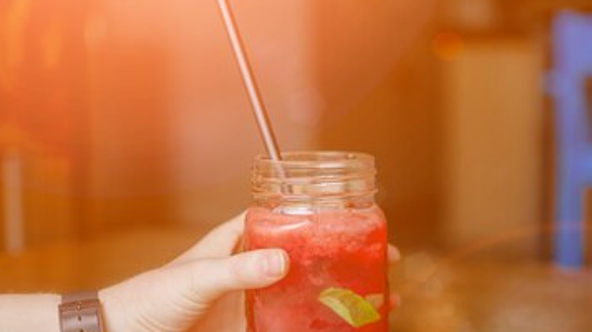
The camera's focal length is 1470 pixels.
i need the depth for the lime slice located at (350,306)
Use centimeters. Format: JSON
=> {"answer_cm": 76.7}
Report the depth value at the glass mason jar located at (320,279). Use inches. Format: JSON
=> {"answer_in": 30.2}
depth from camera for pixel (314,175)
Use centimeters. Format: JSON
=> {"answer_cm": 78.2}
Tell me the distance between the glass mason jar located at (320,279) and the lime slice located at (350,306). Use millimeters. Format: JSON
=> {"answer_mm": 21}
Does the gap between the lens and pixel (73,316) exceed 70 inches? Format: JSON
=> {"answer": false}
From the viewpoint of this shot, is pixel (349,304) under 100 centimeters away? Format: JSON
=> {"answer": true}
